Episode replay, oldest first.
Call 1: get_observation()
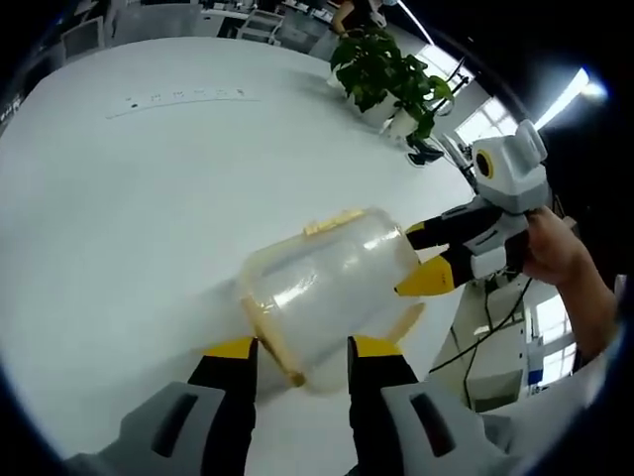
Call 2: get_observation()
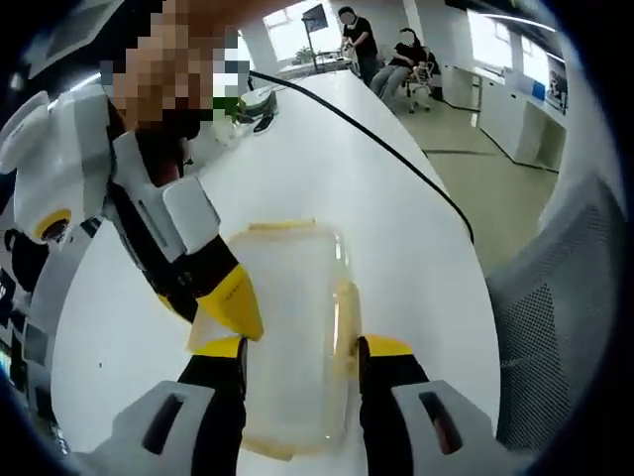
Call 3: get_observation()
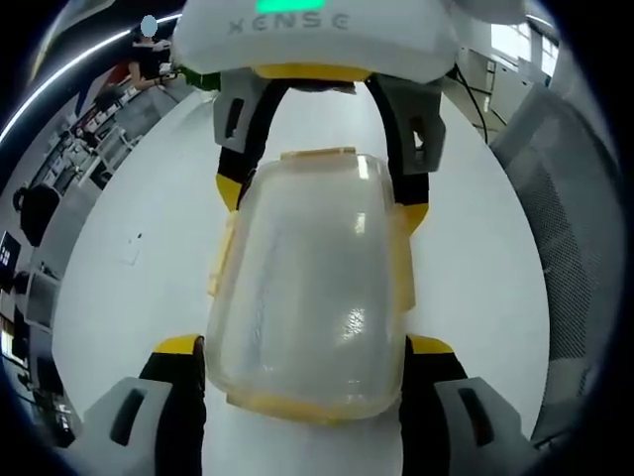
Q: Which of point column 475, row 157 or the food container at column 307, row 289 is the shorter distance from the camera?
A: The food container at column 307, row 289.
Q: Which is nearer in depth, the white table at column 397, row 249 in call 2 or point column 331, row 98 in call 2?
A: The white table at column 397, row 249 in call 2.
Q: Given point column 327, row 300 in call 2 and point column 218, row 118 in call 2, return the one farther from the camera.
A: Point column 218, row 118 in call 2.
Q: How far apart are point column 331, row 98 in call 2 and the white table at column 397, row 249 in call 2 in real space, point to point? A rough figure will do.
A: 27 inches.
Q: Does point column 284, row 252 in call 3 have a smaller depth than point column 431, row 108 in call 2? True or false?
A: True.
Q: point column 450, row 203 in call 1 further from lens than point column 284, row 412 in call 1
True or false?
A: True.
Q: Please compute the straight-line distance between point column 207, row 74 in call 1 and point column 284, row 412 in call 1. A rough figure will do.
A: 22 inches.
